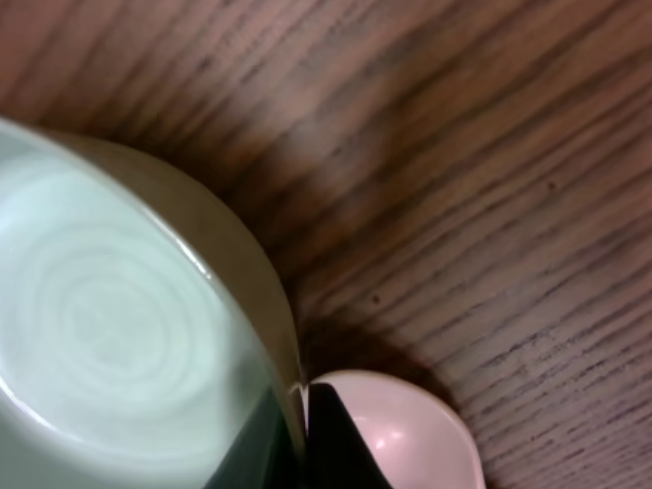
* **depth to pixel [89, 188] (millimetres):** 110
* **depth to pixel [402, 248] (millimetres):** 111
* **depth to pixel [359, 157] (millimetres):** 105
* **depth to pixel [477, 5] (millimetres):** 94
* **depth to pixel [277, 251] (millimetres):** 114
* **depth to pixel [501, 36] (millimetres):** 95
